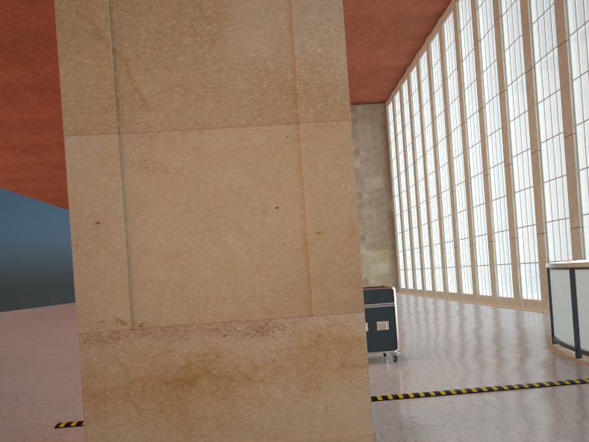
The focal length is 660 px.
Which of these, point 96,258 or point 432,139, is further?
point 432,139

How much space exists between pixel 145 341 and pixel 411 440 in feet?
10.1

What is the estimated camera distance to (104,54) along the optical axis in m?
7.16

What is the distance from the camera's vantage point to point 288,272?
23.2ft

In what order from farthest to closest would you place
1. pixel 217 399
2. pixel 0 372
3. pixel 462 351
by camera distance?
pixel 0 372, pixel 462 351, pixel 217 399

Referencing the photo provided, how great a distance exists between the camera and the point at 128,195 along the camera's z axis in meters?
7.07

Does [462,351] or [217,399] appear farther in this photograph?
[462,351]

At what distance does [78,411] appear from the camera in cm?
1039

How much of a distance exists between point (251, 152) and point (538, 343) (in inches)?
389

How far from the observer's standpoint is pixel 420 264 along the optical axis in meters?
51.2

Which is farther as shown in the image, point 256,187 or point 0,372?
point 0,372

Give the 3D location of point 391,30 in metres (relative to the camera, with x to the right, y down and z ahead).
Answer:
(6.34, -12.34, 43.96)

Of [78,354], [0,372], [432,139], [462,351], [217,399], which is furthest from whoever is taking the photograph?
[432,139]

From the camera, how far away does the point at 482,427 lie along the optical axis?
24.2 ft

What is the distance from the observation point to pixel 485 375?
35.5 feet

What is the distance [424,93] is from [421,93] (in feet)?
1.41

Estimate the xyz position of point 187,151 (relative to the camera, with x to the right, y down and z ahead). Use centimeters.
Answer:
(-113, -73, 714)

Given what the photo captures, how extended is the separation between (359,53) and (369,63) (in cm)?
275

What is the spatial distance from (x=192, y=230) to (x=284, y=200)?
40.4 inches

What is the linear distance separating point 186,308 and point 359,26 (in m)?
38.6

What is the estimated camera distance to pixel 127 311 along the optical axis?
22.8ft

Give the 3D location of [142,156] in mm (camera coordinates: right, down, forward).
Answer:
(-1606, -676, 7114)

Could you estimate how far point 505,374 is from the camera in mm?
10758
